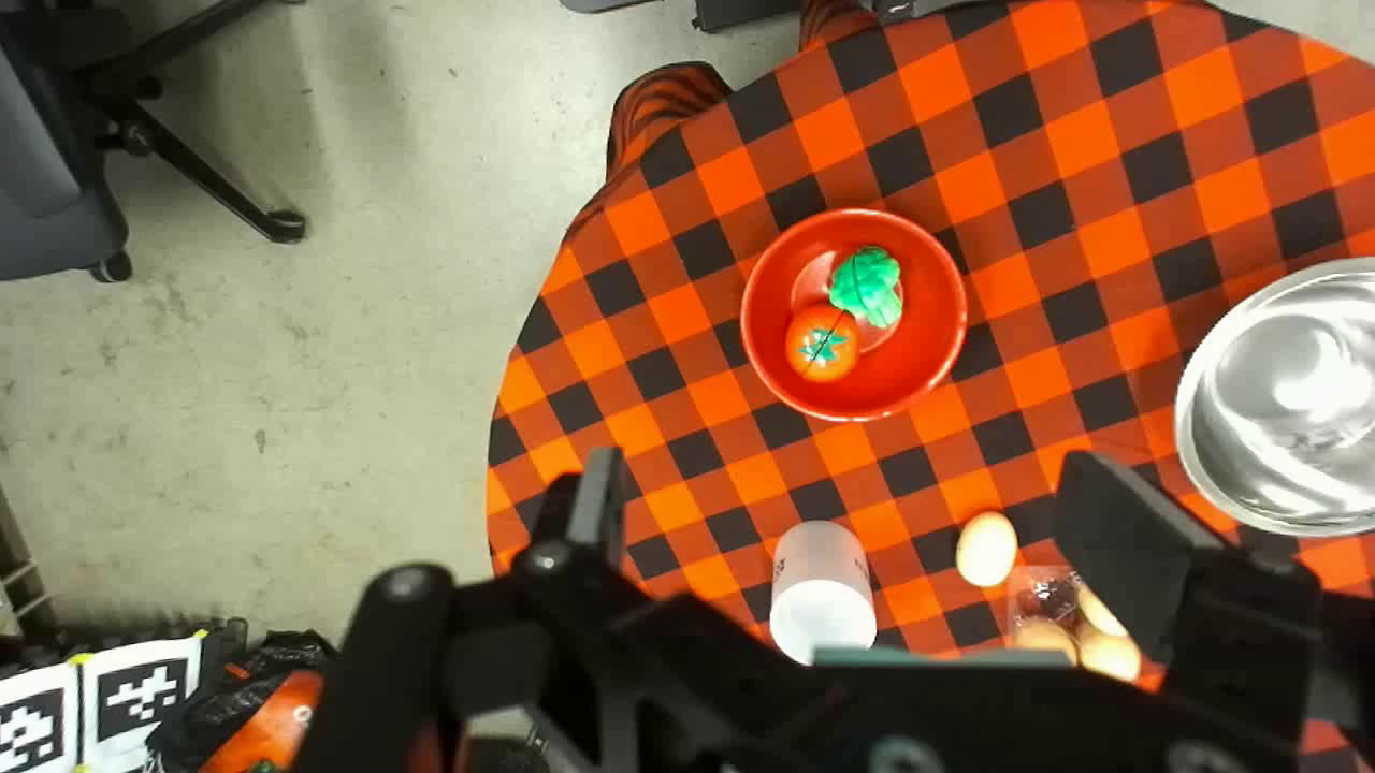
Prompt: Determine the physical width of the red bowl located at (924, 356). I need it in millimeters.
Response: 168 mm

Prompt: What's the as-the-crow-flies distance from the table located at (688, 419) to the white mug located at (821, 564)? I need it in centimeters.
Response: 17.2 cm

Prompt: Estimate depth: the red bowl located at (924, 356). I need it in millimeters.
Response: 619 mm

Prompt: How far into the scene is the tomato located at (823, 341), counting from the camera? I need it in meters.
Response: 0.631 m

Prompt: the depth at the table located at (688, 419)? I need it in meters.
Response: 0.709 m

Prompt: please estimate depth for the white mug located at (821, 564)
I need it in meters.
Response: 0.647 m

